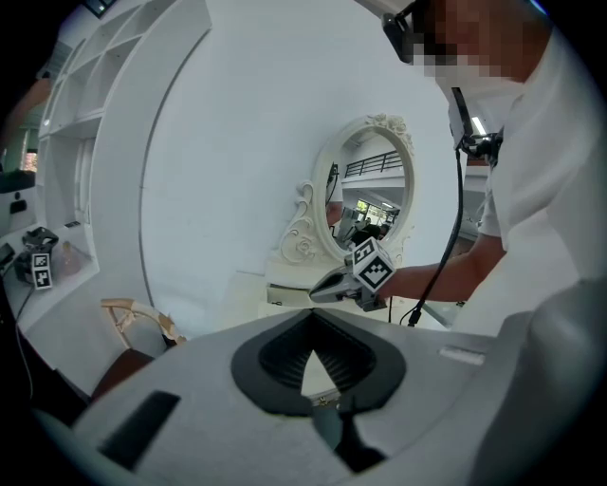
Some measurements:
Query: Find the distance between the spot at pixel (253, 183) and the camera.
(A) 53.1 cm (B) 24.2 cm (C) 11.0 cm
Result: A
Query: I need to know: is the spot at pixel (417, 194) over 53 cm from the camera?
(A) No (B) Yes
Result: B
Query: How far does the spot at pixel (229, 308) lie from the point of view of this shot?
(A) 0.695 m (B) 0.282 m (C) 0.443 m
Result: C
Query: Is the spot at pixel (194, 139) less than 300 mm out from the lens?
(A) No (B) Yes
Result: A
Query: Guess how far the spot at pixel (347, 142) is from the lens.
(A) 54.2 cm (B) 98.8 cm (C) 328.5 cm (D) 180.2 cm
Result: A
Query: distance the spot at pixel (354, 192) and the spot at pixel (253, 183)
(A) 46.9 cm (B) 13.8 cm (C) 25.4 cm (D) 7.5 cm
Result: A
